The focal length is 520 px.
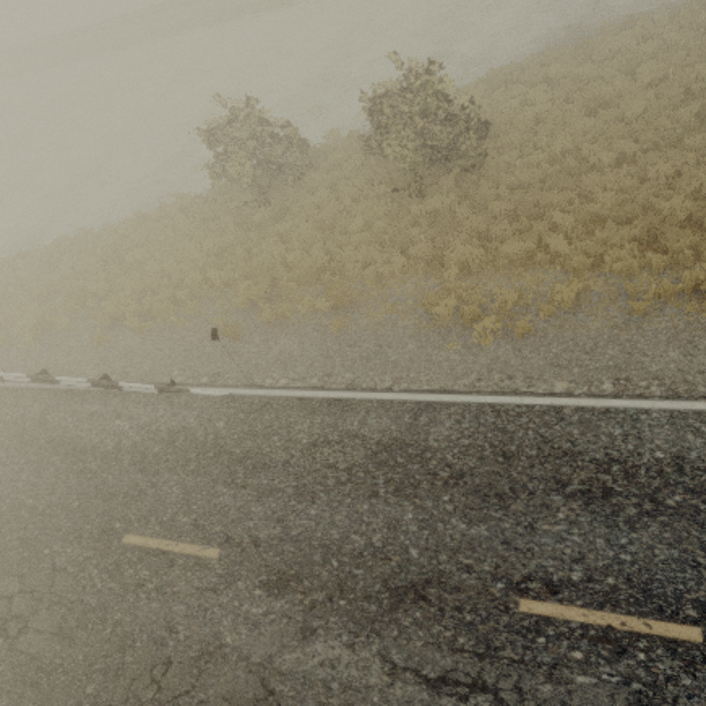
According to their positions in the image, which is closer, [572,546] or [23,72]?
[572,546]

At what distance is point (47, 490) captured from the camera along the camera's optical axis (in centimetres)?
1148

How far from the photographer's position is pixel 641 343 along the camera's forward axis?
9721mm

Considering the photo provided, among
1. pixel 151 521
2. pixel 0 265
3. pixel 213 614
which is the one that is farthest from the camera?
pixel 0 265

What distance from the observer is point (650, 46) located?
52.6ft

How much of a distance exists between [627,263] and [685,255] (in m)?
1.17

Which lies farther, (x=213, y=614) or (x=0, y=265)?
(x=0, y=265)

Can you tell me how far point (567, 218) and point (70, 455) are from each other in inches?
515

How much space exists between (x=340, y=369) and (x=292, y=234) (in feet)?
18.8

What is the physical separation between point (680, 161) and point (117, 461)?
1470 centimetres

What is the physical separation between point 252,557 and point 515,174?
456 inches

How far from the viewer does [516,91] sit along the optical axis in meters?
16.6

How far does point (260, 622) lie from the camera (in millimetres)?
8175

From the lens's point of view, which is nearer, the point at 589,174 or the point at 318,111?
the point at 589,174

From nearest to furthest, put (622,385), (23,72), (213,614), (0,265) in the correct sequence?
(213,614), (622,385), (0,265), (23,72)

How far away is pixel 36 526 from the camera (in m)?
10.9

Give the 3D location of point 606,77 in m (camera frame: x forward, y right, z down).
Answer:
(16.01, 7.68, -8.32)

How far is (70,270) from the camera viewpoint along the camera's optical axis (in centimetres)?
1814

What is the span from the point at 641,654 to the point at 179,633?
273 inches

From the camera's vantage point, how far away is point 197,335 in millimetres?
13940

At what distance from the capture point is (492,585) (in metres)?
7.50

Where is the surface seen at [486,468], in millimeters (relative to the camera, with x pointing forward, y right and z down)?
(8775, 2283, 1990)
